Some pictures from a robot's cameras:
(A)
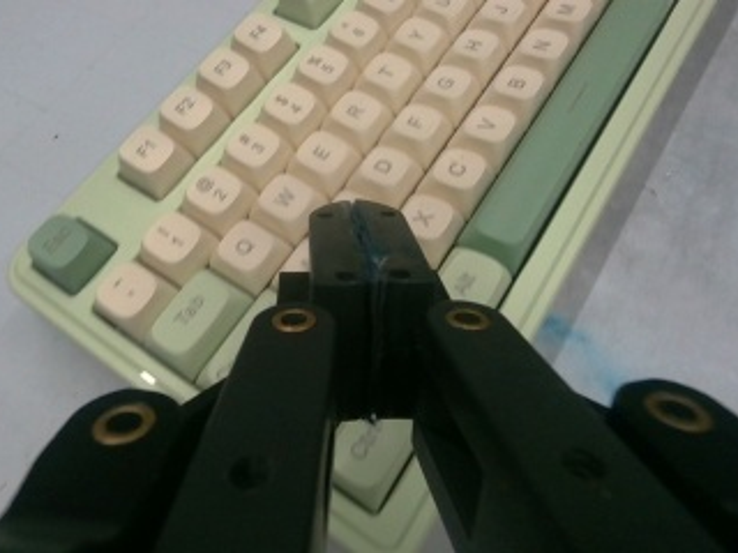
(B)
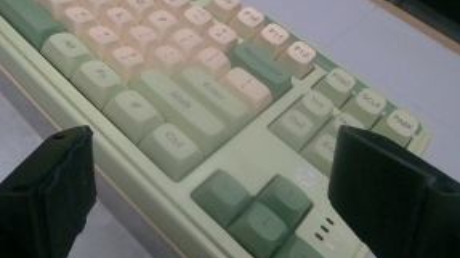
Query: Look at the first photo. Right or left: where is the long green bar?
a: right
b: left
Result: a
